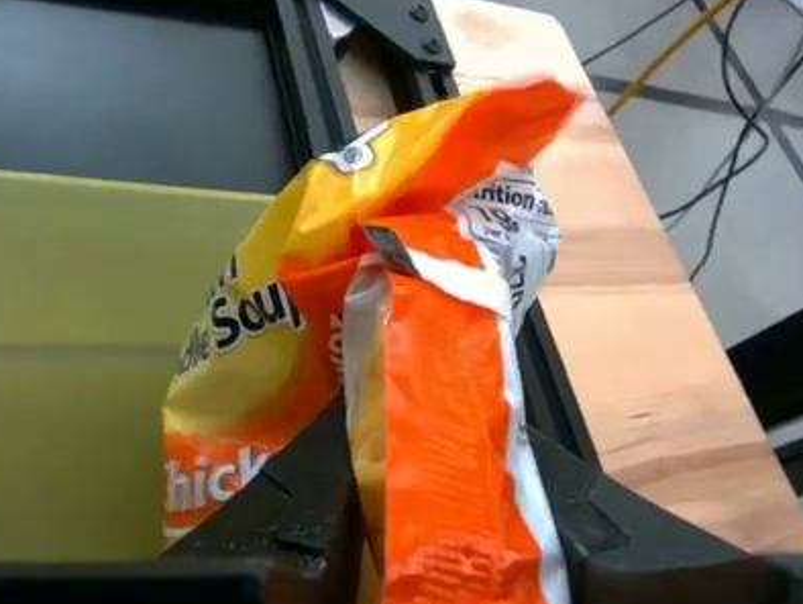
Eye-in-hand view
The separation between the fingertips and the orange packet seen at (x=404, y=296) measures 4 centimeters.
